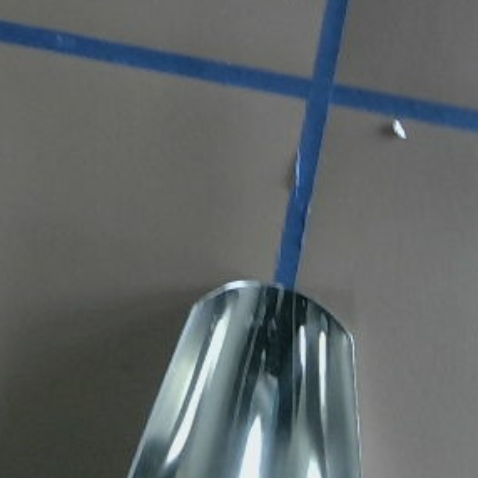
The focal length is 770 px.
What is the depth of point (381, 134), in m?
0.35
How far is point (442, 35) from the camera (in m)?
0.36
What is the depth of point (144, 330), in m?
0.35
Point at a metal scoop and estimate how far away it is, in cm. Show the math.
Position in the image: (259, 356)
Edges: (151, 416), (356, 416)
Size in pixels = 356 - 151 = 205 px
Physical size ≈ 8.7 cm
Depth = focal length × physical size / size in pixels = 770 × 8.7 / 205 = 32.7 cm
